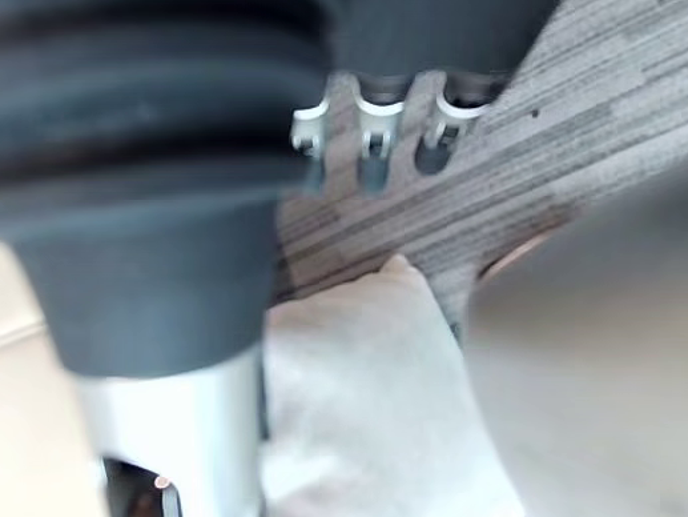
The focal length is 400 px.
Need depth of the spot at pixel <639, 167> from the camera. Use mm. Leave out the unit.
481

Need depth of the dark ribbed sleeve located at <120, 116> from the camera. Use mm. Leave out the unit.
48

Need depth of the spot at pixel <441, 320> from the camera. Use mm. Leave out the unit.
519

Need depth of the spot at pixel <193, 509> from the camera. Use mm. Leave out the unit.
70

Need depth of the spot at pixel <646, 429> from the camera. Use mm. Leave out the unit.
131

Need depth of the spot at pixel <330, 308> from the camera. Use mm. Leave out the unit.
402

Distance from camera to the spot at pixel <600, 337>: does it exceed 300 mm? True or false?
False

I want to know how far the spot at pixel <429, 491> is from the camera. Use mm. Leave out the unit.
367

